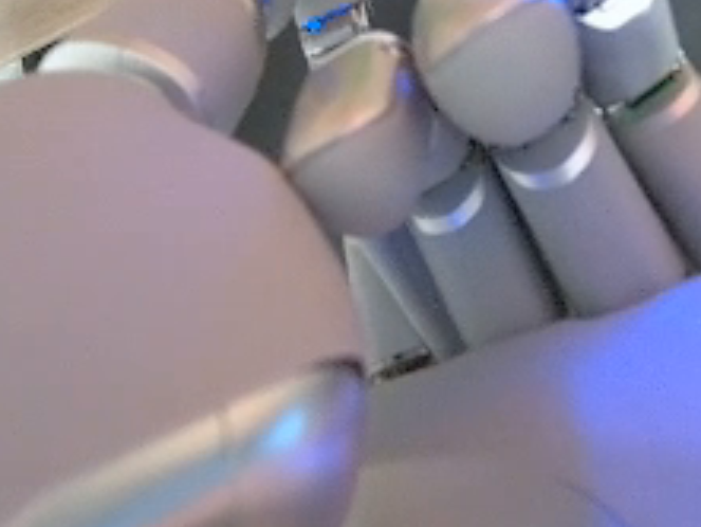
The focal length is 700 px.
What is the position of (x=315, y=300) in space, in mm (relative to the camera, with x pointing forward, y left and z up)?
(58, 2, -2)

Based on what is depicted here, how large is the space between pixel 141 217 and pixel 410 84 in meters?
0.036

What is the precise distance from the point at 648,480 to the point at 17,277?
0.176ft

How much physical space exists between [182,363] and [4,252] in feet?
0.051

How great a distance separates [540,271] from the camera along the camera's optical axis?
99 mm

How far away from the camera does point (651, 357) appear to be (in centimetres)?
7.2

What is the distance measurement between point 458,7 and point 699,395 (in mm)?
45

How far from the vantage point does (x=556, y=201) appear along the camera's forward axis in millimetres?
91

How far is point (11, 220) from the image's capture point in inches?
2.23

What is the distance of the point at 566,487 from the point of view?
0.065 meters

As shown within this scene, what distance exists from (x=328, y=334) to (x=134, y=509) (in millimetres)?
17

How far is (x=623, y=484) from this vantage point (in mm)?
64

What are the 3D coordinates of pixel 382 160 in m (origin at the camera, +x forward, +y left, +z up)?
(0.079, -0.004, 0.011)

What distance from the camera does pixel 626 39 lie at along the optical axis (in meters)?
0.086

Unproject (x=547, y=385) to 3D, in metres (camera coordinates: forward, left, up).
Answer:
(0.074, -0.021, -0.011)

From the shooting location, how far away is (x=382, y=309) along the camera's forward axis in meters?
0.117

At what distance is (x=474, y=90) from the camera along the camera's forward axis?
7.8cm
